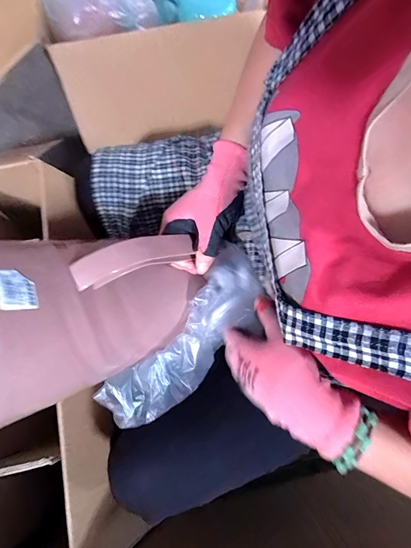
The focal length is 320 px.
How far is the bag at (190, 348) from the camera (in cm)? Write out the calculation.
Edge pixels: (257, 275), (119, 427)
Actual span ≈ 22.2 cm
Span in the image = √((257 − 119)² + (427 − 275)²) = 205 px
Depth = focal length × actual span ÷ span in the image = 320 × 22.2 ÷ 205 = 34.7 cm
